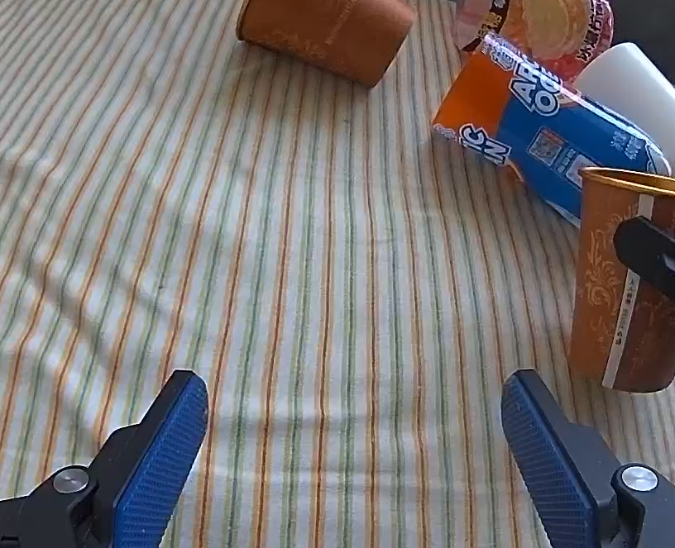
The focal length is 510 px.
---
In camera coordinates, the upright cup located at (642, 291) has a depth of six inches.
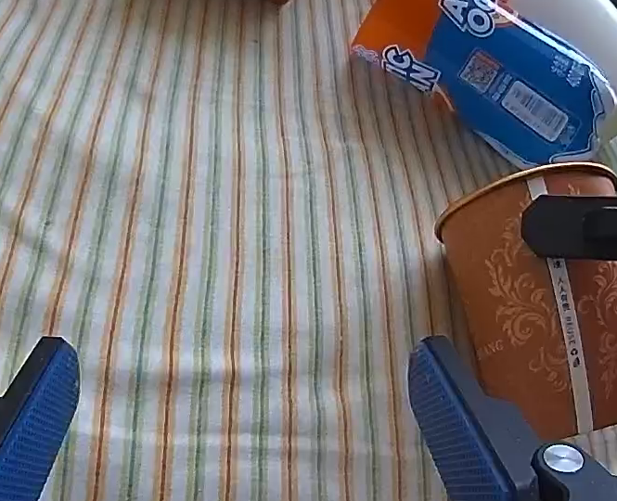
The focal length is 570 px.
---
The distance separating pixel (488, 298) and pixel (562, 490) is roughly four inches.
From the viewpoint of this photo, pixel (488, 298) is seven inches away.
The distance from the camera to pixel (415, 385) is five inches.
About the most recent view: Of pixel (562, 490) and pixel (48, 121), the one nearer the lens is pixel (562, 490).
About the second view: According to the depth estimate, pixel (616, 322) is six inches from the camera.
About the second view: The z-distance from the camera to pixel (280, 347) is seven inches.
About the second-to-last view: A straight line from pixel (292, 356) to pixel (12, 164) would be six inches long.
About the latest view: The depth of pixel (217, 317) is seven inches.
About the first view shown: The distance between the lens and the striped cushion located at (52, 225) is seven inches.
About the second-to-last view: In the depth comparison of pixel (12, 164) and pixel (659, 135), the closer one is pixel (12, 164).
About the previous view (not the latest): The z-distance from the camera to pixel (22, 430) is six inches.
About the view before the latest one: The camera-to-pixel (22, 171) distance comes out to seven inches.
